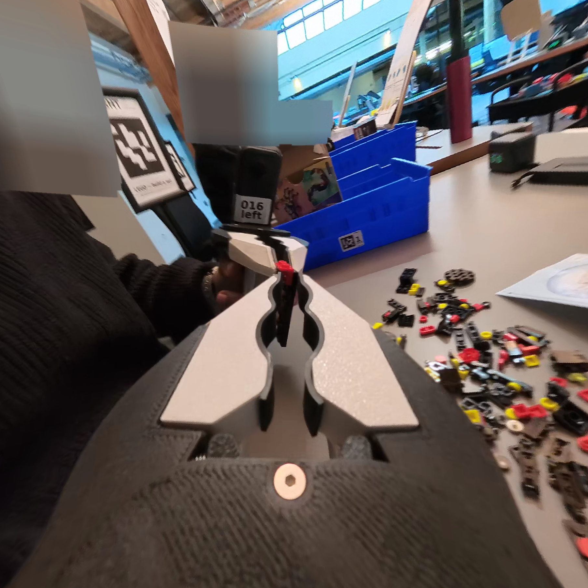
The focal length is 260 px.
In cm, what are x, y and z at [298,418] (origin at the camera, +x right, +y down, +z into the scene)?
(0.3, 11.7, 24.3)

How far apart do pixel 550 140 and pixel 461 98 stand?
271 mm

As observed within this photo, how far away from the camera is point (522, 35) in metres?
1.942

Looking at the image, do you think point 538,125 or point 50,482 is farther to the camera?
point 538,125

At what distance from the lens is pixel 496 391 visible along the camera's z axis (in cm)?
19.6

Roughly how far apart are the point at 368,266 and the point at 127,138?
0.772 meters

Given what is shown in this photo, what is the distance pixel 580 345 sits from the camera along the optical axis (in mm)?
209

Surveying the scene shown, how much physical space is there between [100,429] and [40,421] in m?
0.181

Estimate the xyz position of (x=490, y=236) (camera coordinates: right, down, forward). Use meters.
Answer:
(0.280, -0.081, 0.382)

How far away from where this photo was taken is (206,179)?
3.444 feet

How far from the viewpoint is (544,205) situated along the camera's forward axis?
399 millimetres

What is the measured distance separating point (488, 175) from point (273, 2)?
618.6cm

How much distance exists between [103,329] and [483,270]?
424 millimetres

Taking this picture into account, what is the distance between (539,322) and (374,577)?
0.289 meters

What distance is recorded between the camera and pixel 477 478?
54mm

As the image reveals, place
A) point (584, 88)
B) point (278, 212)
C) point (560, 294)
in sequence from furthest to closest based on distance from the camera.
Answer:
point (584, 88) → point (278, 212) → point (560, 294)

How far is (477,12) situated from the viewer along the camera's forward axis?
4582 mm

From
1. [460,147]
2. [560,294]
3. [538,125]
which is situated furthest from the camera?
[538,125]

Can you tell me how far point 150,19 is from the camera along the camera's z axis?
4.698ft

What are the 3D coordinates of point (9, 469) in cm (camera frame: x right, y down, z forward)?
(-17.3, 10.7, 15.5)

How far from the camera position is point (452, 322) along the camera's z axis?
26.8cm

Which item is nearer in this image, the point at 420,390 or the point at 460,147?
the point at 420,390

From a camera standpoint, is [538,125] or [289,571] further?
[538,125]
